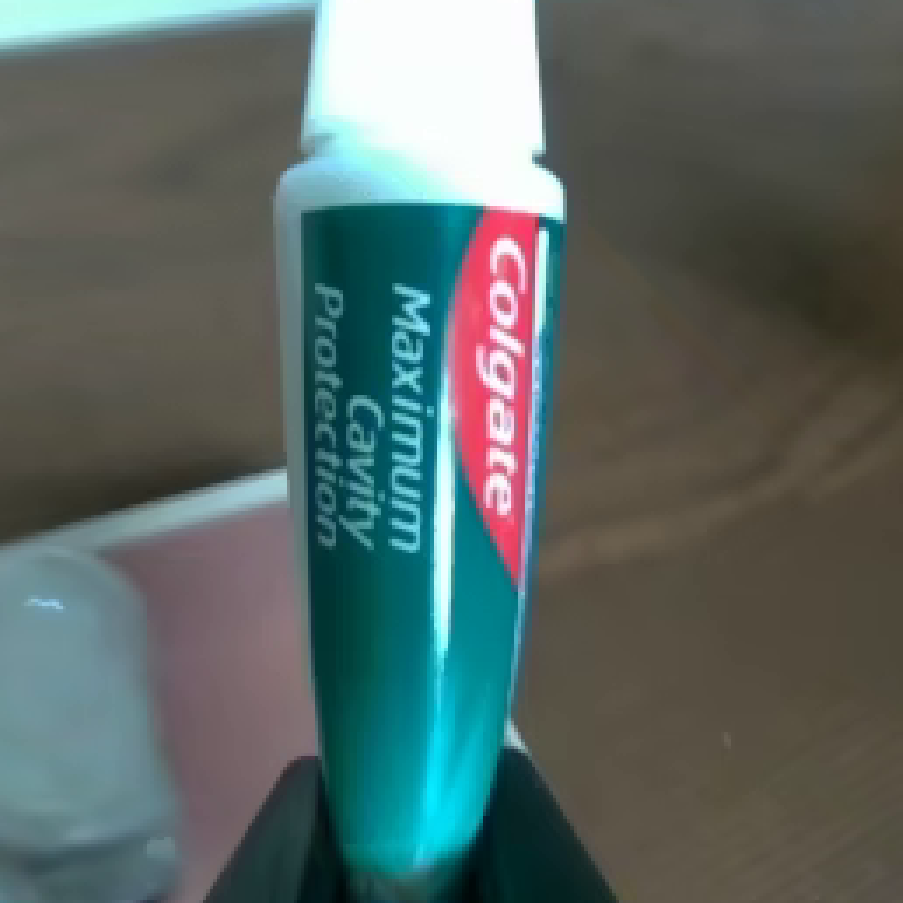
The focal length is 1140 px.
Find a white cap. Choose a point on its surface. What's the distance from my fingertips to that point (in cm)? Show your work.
Where the fingertips would meet: pixel (369, 815), depth: about 9.5 cm
White cap: pixel (421, 61), depth: about 8.0 cm
Forward = object depth - fingertip depth = 8.0 - 9.5 = -1.5 cm
Right of the fingertips: about 0.4 cm
Down from the fingertips: about -5.9 cm
Distance = sqrt(forward^2 + right^2 + down^2) = sqrt((-1.5)^2 + 0.4^2 + (-5.9)^2) = 6.1 cm
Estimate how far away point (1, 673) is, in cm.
20.4
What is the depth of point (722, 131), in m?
0.601
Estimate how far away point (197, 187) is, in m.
0.501
